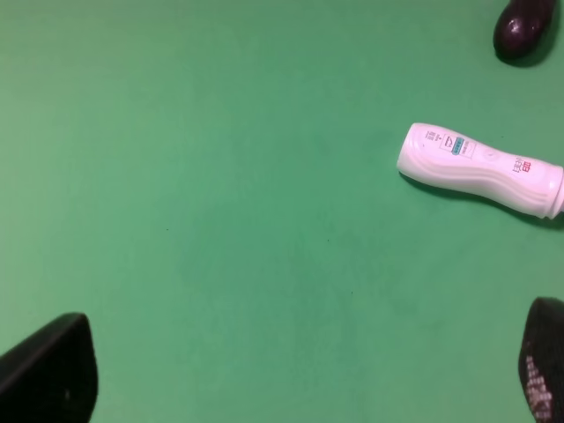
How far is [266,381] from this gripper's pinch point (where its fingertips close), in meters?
0.195

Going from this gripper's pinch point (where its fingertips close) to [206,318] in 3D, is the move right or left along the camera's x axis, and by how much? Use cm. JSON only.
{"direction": "left", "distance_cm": 5.2}

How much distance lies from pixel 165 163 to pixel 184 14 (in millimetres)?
153

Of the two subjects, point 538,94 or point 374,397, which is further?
point 538,94

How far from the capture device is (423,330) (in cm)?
32.9

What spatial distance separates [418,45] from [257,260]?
0.234 meters

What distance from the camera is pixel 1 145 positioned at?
388mm

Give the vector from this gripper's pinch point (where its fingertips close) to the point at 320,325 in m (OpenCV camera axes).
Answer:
(0.017, 0.038, 0.205)

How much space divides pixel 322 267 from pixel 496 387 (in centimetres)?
12.4

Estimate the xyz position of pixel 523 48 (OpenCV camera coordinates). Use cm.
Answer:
(18.4, -12.9, 41.9)

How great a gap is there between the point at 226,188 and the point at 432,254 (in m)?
0.149

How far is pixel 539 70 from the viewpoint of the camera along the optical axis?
17.18 inches

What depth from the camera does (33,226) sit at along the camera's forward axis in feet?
1.180

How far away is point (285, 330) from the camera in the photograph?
32.6cm

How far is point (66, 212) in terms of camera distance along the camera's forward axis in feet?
1.201

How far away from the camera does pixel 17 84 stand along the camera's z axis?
0.415 m

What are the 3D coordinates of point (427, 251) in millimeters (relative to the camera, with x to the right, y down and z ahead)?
(95, 24, 360)

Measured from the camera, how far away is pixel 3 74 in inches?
16.47

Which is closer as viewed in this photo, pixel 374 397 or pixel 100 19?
pixel 374 397

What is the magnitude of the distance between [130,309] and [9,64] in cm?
23.3

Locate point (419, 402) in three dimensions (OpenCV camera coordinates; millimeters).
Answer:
(75, 105, 303)

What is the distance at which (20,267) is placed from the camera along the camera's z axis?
34.4cm

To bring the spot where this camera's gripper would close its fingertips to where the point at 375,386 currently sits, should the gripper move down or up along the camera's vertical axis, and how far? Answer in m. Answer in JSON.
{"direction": "down", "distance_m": 0.068}

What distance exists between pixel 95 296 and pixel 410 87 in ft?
0.917
